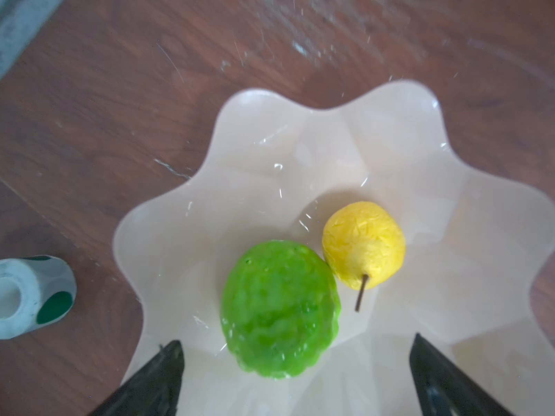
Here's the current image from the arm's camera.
Prompt: Would shoving the fruit bowl at (493, 201) leftward bring it closer to the middle of the picture?
Response: Yes.

Prompt: Rotate the picture 90 degrees clockwise: which edge, bottom or top, is the fruit bowl at (493, 201) now closer to?
Response: Bottom.

